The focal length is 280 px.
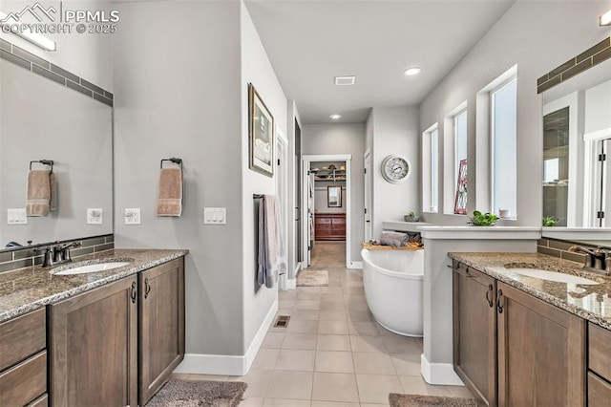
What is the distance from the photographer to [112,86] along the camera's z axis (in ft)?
7.03

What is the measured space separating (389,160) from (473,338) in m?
3.25

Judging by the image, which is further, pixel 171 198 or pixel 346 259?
pixel 346 259

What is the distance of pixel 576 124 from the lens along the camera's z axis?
160cm

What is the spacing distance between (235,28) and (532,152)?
7.63 feet

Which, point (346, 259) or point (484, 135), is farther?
point (346, 259)

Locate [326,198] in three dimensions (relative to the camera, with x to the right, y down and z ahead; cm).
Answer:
(74, -18, 962)

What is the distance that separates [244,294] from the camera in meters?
2.12

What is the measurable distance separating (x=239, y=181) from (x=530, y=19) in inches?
93.7

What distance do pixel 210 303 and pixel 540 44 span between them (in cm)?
294

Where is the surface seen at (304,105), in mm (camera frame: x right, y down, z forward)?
(-23, -1558, 4461)

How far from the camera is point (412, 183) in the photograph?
4562 mm

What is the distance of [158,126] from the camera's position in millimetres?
2131

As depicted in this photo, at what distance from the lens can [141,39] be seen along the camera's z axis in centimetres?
214

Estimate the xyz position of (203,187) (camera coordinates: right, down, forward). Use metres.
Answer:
(-0.76, -0.12, 2.10)

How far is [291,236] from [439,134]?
8.20 feet

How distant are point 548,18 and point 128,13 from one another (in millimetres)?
2969

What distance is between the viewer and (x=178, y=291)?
2.01 meters

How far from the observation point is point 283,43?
269cm

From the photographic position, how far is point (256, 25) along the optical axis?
2.42 metres

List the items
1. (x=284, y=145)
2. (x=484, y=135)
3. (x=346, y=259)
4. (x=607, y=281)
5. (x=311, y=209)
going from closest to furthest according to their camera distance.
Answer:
1. (x=607, y=281)
2. (x=484, y=135)
3. (x=284, y=145)
4. (x=346, y=259)
5. (x=311, y=209)

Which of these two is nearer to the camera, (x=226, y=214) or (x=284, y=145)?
(x=226, y=214)

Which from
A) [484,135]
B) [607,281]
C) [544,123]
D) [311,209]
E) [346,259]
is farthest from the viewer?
[311,209]
